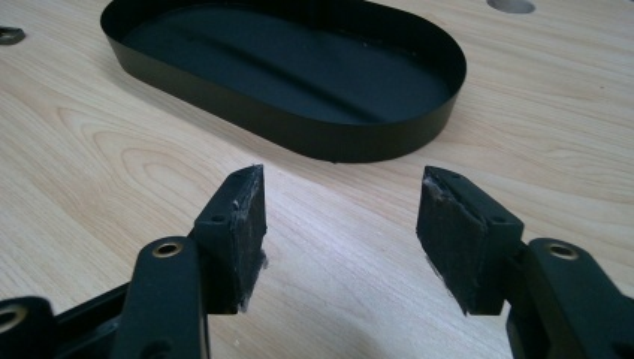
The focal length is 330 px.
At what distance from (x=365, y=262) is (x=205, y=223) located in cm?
9.9

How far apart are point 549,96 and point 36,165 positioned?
0.350 metres

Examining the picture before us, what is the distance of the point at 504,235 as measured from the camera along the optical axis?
2.78 inches

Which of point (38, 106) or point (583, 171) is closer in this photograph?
point (583, 171)

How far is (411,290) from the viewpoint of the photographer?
0.472 ft

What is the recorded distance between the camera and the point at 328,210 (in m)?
0.172

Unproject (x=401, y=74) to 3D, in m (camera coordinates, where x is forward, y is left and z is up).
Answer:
(0.254, -0.067, 0.083)

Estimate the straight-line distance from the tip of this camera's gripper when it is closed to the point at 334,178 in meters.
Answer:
0.075

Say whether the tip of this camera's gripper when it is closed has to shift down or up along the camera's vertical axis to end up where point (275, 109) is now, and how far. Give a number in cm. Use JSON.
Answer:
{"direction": "up", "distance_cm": 4.5}

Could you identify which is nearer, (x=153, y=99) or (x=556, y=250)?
(x=556, y=250)

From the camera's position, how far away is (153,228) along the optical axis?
16.4 cm

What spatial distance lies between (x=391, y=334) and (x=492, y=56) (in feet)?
0.844

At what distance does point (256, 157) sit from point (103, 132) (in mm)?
105

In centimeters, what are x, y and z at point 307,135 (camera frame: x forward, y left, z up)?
(18.4, 0.5, 2.5)

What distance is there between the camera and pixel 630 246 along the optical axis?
0.159 metres

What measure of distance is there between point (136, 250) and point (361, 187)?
118 mm

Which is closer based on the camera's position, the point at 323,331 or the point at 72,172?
the point at 323,331

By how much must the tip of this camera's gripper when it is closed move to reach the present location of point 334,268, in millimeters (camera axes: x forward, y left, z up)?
(38, 1, -35)

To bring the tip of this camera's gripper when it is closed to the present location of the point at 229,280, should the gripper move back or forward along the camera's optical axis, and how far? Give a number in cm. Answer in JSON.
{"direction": "back", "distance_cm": 3.8}

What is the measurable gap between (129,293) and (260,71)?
0.227 metres

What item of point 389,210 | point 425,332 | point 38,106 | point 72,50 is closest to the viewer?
point 425,332

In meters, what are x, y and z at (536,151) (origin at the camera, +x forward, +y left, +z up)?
(0.203, -0.138, 0.017)

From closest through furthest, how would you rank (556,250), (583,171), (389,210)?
1. (556,250)
2. (389,210)
3. (583,171)

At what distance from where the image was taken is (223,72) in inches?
10.06

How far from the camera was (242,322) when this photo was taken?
13.5 cm

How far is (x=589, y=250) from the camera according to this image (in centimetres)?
15.8

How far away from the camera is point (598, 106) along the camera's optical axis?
235mm
